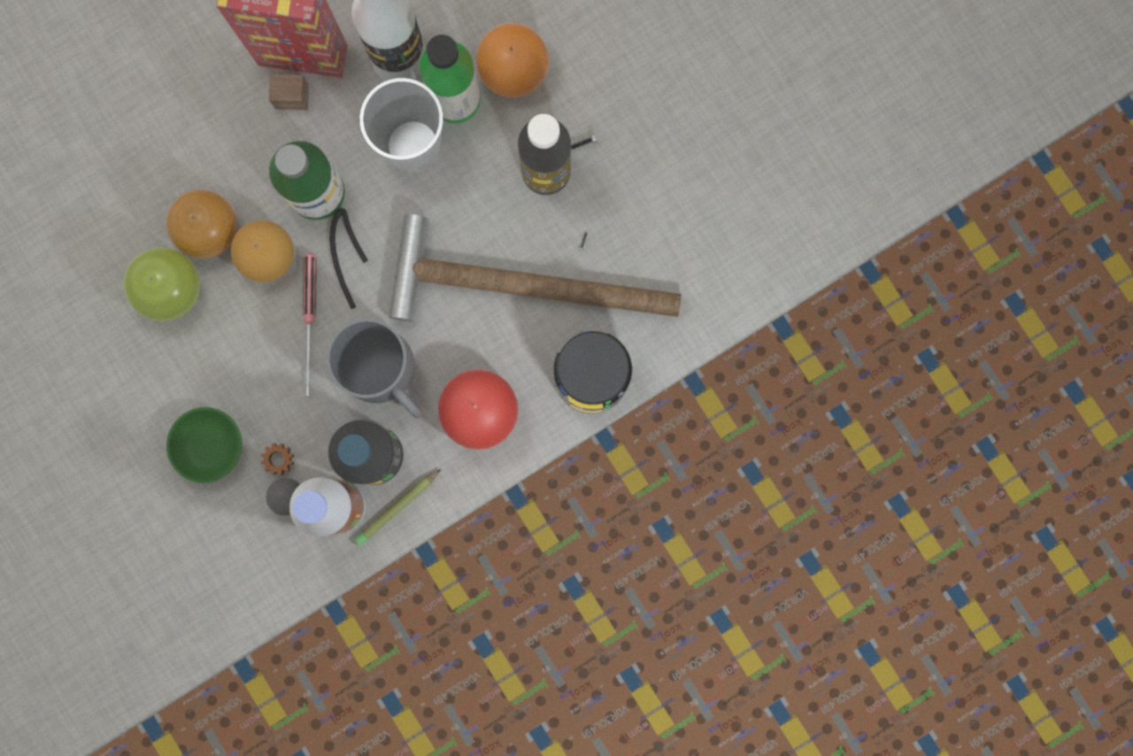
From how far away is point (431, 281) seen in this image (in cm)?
145.9

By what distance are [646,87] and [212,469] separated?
0.615m

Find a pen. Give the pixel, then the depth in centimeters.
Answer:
(396,508), 144.6 centimeters

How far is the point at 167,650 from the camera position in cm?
144.4

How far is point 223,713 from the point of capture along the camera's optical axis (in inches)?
80.43

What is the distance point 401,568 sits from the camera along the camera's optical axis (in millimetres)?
2062

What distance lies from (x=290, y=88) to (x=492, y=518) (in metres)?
0.816

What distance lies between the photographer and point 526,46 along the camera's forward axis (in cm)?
143.1

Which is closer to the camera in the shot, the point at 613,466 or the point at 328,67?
the point at 328,67

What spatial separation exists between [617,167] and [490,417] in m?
0.311

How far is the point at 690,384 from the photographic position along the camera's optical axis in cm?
208.6

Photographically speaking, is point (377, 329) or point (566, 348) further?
point (377, 329)

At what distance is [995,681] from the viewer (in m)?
2.047

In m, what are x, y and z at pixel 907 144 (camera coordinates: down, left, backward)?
(-0.251, -0.367, -1.492)

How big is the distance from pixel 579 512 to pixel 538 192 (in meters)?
0.714

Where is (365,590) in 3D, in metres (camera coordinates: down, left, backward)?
(0.316, 0.299, -2.059)

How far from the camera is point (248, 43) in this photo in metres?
1.423

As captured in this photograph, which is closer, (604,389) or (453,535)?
(604,389)

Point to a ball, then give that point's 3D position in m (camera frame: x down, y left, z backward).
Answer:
[281,495], at (0.120, 0.292, -1.419)
